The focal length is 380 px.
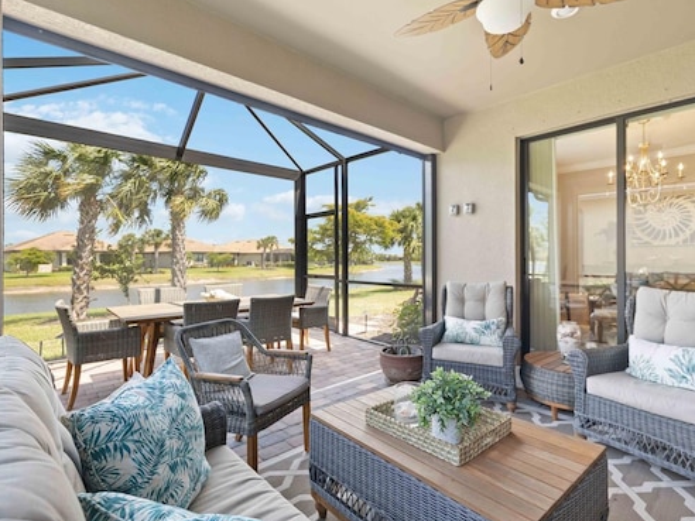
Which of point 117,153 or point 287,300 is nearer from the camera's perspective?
point 287,300

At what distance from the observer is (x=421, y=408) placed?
5.17ft

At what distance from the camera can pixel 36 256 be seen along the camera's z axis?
14.8 ft

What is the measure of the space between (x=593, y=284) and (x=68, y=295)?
5.84 meters

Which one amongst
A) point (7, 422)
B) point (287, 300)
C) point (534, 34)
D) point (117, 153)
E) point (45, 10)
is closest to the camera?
point (7, 422)

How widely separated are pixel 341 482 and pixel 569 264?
3.10 meters

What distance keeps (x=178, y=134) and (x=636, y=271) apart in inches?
201

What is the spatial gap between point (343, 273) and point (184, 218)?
2421 mm

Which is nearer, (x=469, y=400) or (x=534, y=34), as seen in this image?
(x=469, y=400)

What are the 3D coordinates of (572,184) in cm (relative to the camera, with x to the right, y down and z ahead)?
(222, -75, 362)

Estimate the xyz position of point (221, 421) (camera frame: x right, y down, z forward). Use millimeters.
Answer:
(-540, 695, 1687)

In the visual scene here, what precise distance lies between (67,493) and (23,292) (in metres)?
4.93

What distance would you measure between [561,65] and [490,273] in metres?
2.03

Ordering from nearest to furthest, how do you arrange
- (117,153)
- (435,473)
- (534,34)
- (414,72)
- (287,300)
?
(435,473) < (534,34) < (414,72) < (287,300) < (117,153)

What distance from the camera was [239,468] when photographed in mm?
1513

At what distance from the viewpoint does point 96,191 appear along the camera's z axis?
15.9ft

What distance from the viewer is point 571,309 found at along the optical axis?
11.9 ft

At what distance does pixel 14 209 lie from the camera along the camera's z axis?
14.2 ft

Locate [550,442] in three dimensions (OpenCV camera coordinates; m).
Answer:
(0.86, 0.77, 1.58)

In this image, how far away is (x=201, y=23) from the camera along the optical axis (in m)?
2.59

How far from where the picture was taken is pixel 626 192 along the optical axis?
3208mm

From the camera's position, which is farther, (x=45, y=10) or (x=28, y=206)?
(x=28, y=206)

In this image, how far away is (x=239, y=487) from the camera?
4.50 ft
